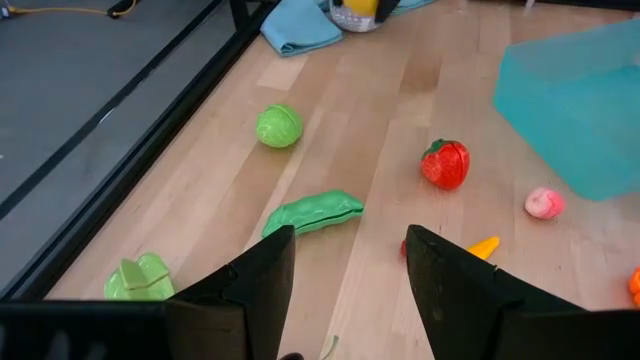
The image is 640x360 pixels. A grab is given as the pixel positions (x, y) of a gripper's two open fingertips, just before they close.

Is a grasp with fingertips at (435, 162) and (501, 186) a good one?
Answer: No

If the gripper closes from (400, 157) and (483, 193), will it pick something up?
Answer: Yes

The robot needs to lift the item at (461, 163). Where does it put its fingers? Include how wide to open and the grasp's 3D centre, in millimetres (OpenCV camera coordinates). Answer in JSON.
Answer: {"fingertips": [[410, 159], [474, 183]], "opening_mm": 67, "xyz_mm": [121, -12, 331]}

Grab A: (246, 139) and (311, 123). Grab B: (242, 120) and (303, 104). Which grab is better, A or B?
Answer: A

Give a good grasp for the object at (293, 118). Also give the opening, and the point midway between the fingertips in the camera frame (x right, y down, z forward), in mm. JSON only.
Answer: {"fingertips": [[246, 140], [315, 130]], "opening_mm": 79, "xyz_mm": [-48, -55, 369]}

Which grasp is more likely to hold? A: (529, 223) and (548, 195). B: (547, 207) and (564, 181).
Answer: A

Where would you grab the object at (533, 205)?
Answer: [[523, 186], [561, 229]]

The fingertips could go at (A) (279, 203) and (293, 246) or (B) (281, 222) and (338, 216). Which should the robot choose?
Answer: A

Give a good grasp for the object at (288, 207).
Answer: [[296, 197], [314, 247]]

